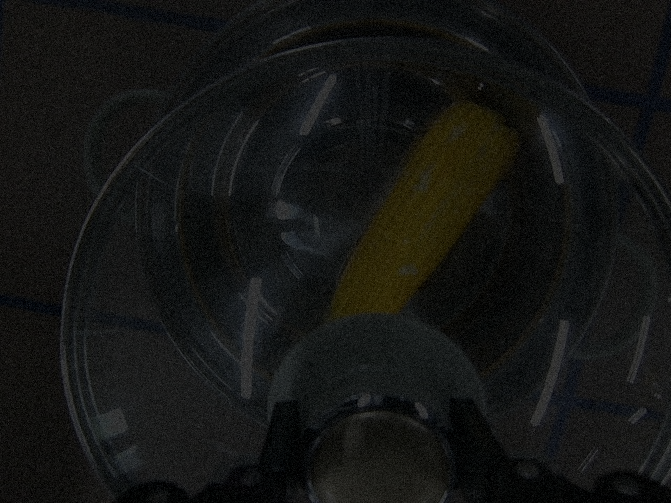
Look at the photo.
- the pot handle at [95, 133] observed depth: 0.259 m.
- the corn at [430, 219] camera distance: 0.281 m.
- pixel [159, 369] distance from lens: 0.375 m.
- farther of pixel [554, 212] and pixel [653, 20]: Pixel [653, 20].
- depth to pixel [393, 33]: 0.249 m.
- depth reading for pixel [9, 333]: 0.410 m.
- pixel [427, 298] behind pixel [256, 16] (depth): 0.093 m.
